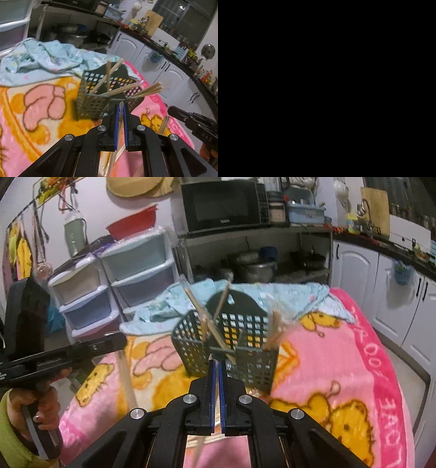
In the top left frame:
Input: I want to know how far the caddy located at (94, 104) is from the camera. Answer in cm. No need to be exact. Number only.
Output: 25
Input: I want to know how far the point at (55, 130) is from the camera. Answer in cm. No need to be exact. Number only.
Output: 22
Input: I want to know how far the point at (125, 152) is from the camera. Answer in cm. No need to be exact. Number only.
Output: 25
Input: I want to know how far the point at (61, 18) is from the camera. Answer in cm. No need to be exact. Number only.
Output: 83
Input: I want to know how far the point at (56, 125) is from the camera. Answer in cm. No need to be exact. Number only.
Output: 23
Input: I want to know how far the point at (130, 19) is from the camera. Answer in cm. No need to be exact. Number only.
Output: 157
